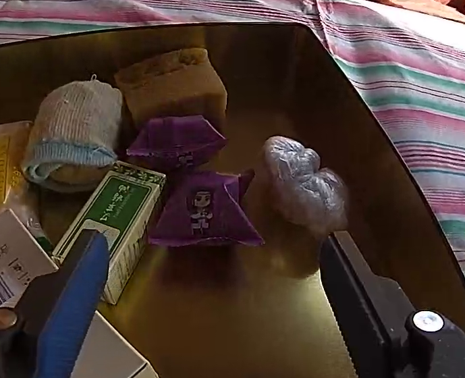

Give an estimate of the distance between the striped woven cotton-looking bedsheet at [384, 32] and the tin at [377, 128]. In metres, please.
I get 0.245 m.
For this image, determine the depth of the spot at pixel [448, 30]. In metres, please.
The camera is 0.463 m from the spot at pixel [448, 30].
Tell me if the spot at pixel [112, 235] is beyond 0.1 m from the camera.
Yes
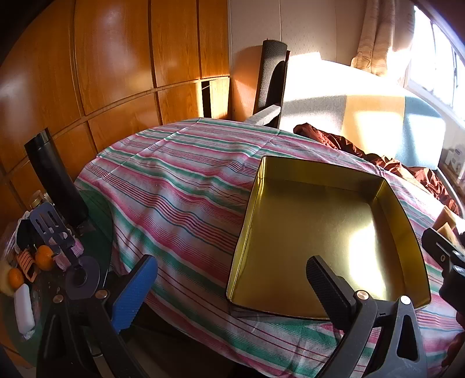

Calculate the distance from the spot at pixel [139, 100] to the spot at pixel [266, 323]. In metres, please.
They're about 0.902 m apart.
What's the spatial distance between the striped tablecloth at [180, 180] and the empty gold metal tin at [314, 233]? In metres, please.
0.280 m or so.
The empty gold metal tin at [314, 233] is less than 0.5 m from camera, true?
Yes
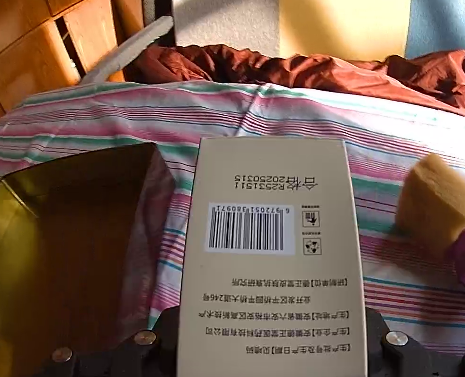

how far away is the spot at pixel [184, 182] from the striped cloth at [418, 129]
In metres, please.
Roughly 0.282 m in a straight line.
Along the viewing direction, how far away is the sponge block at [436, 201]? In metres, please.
That's 0.164 m.
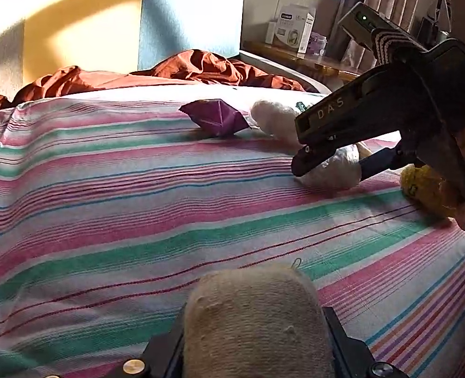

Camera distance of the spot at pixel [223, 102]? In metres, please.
Its depth is about 0.290 m.
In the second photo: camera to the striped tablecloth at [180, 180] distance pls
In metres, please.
0.369 m, roughly.
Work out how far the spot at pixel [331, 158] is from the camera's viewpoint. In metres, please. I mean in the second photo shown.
Around 0.425 m.
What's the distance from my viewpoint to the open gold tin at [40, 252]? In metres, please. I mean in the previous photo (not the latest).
The open gold tin at [40, 252] sits about 0.283 m away.
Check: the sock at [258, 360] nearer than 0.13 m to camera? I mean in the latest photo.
Yes
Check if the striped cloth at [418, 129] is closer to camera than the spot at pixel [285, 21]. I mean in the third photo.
Yes
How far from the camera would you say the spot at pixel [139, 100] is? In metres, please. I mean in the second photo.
Roughly 0.645 m.
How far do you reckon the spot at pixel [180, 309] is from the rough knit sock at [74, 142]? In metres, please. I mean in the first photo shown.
approx 0.110 m
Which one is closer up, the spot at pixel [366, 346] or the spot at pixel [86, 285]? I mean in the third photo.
It looks like the spot at pixel [366, 346] is nearer.
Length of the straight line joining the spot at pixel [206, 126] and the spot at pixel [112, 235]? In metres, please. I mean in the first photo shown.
Around 0.087 m, point to point.
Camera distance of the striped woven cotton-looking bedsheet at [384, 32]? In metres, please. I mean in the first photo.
Approximately 0.421 m.
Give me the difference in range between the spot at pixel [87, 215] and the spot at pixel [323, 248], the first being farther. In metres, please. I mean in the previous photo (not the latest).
By about 0.221 m.
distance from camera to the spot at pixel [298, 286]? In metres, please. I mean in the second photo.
The depth is 0.196 m.
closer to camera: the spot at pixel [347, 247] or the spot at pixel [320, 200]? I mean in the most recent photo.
The spot at pixel [347, 247] is nearer.
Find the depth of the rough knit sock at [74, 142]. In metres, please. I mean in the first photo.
It's roughly 0.225 m from the lens.
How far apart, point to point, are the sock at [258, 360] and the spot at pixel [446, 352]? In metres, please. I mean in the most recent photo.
Straight line: 0.128 m.
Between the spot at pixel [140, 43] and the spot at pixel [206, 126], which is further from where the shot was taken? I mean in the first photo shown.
I think the spot at pixel [140, 43].
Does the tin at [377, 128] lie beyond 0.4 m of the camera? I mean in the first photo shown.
No
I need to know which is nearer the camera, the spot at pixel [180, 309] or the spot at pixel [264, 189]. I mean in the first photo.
the spot at pixel [180, 309]
